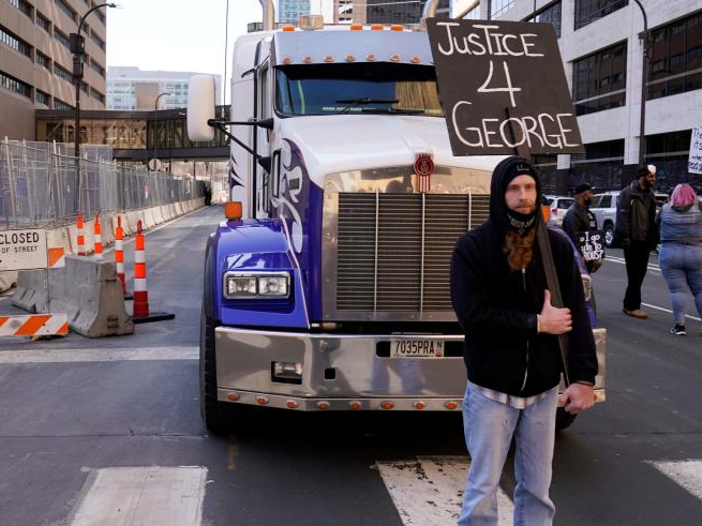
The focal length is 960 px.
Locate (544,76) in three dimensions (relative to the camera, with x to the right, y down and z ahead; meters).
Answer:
(1.09, -1.05, 5.43)

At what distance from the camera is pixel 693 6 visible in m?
37.9

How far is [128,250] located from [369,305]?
2164 centimetres

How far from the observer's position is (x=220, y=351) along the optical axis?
19.8 feet

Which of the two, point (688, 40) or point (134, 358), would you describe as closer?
point (134, 358)

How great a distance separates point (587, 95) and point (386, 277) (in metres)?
47.2

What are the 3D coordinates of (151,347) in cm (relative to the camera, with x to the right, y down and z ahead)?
(-219, 93, 1061)

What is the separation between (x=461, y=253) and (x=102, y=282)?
8141 mm

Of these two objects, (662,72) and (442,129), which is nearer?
(442,129)

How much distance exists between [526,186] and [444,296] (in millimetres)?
2175

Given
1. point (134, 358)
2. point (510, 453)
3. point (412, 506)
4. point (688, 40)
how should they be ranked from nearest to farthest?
point (412, 506)
point (510, 453)
point (134, 358)
point (688, 40)

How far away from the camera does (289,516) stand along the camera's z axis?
16.9 ft

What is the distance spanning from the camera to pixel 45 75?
259 feet

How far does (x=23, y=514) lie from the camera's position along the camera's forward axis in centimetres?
520

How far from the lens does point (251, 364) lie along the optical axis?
236 inches

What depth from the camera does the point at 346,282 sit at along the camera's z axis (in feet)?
19.7

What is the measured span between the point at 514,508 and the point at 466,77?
95.0 inches

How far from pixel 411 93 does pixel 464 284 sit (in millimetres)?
4158

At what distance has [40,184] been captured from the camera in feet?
73.9

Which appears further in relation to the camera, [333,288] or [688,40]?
[688,40]

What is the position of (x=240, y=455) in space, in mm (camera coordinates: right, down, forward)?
(-732, 1281, 6360)

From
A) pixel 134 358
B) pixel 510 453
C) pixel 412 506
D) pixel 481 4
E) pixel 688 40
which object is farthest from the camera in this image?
pixel 481 4

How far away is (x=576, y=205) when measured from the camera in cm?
1216
